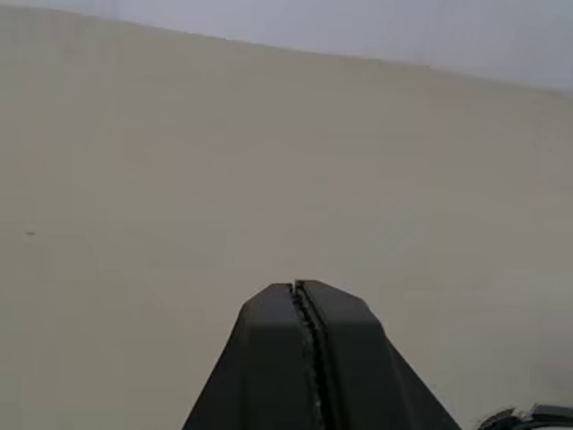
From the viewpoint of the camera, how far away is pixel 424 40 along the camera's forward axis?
30.91 inches

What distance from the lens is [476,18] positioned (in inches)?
31.60

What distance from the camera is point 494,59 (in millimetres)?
837

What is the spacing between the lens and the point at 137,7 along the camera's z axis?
0.617 meters

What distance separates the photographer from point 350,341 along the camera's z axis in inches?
2.87

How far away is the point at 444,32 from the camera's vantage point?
79.2 centimetres
